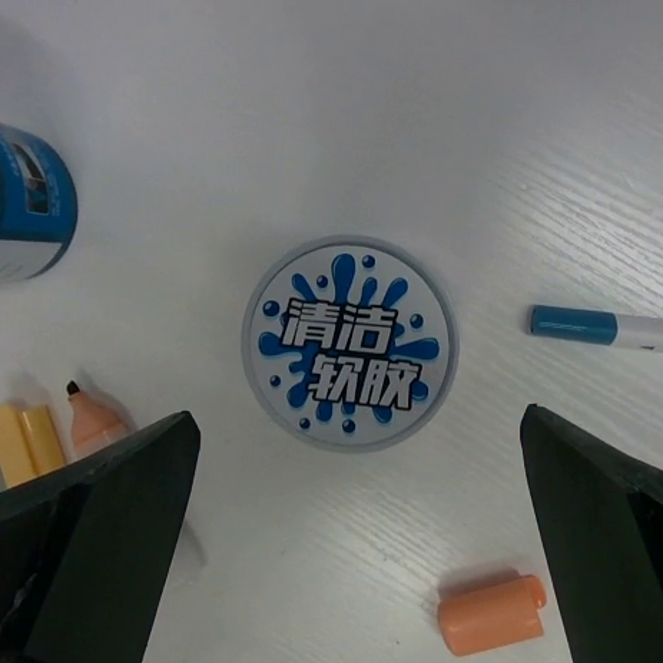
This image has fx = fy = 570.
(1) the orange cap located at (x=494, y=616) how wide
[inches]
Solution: 0.9 inches
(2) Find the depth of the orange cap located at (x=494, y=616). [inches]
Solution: It's about 8.8 inches away.
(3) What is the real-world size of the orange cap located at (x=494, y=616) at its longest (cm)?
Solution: I'd say 4.3 centimetres.
